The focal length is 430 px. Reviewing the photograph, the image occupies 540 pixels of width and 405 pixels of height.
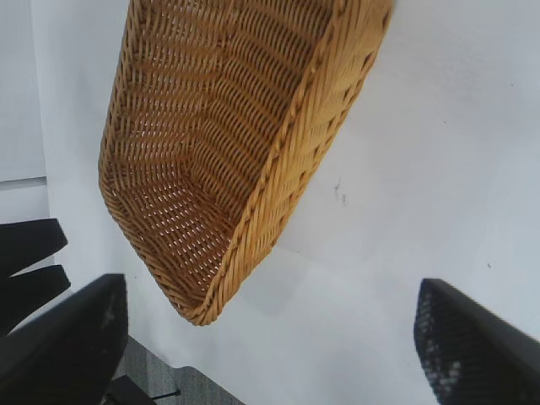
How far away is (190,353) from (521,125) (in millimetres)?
398

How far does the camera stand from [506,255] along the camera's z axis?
0.799 ft

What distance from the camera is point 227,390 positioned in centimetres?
44.2

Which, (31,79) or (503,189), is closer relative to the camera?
(503,189)

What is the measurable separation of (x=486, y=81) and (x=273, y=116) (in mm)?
153

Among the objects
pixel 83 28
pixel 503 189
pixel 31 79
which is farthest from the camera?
pixel 31 79

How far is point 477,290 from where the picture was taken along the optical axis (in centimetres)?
25.6

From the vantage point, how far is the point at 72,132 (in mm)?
658

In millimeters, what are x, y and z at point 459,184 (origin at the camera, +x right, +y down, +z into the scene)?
(109, -5, 255)

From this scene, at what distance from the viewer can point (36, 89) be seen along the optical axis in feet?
2.51

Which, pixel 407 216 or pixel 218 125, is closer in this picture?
pixel 407 216

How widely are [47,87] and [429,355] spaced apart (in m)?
0.75

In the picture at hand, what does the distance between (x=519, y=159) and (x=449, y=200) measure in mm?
43

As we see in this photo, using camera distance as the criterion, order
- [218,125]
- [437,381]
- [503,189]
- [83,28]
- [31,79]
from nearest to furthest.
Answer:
[437,381] < [503,189] < [218,125] < [83,28] < [31,79]

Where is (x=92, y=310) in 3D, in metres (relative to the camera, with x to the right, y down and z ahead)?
(-0.040, 0.026, 0.098)

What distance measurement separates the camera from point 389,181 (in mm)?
286

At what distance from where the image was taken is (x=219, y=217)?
0.39 m

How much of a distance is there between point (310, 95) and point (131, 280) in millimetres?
448

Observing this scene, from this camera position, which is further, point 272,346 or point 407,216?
point 272,346

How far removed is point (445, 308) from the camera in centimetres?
10.3

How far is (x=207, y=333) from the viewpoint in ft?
1.51

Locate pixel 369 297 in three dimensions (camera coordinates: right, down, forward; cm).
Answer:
(6.8, 7.4, 30.7)

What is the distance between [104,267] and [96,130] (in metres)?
0.20
